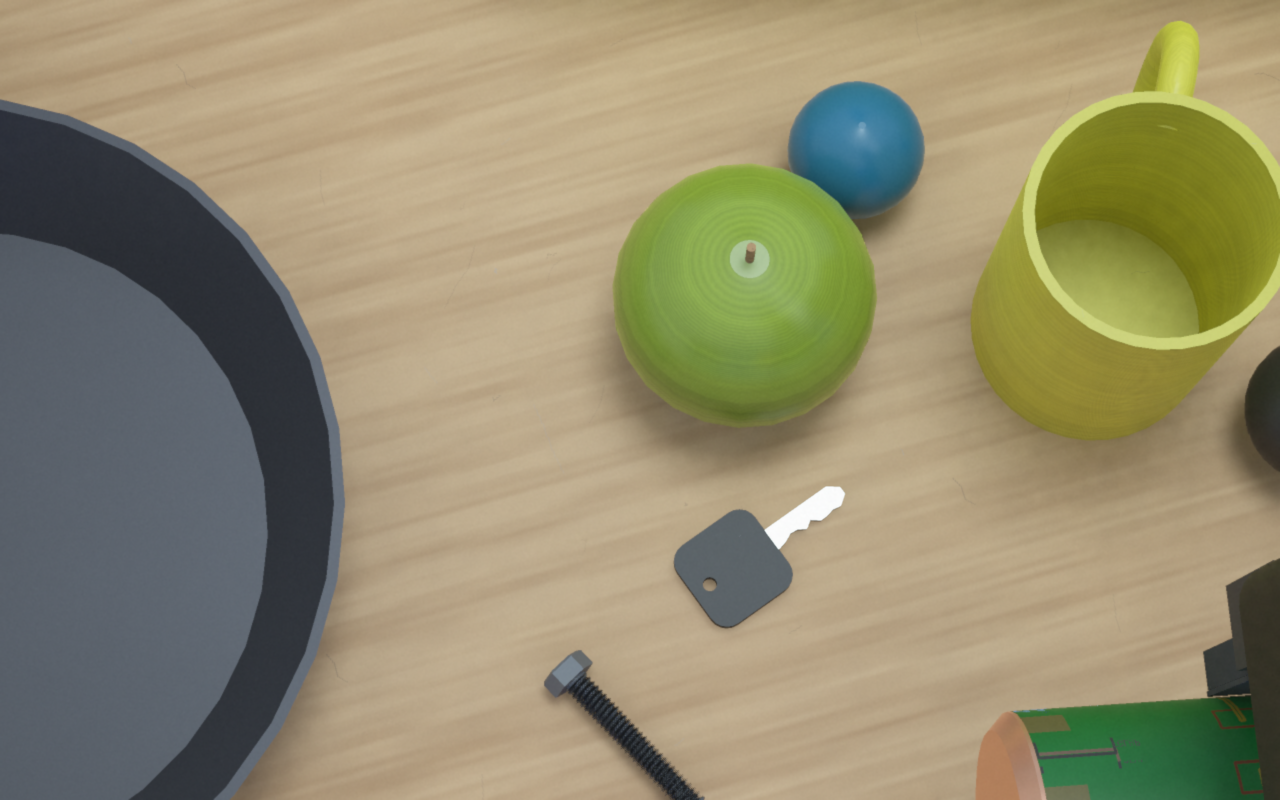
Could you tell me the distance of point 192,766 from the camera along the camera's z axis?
2.125 ft

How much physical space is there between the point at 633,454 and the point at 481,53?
0.436ft

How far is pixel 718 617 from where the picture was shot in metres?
0.673

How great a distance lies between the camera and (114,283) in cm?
69.7

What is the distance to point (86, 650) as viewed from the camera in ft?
2.197

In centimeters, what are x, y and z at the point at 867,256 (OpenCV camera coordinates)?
(6.3, -3.9, 65.3)

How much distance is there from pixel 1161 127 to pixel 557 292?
0.182 metres

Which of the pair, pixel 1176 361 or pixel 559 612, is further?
pixel 559 612

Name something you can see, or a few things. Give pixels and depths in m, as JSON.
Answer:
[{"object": "key", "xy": [745, 559], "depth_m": 0.677}, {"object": "ball", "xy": [858, 147], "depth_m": 0.670}]

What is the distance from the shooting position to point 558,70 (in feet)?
2.355

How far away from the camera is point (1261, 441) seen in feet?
2.179

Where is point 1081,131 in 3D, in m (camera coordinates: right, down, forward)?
(0.115, -0.070, 0.617)

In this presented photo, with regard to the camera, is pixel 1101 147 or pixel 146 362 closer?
pixel 1101 147

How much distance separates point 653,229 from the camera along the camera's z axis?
64.5 cm

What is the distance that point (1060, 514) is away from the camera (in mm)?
684

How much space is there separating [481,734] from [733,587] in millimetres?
82

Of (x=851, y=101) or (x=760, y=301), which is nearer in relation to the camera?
(x=760, y=301)

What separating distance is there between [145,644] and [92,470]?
5.3 cm
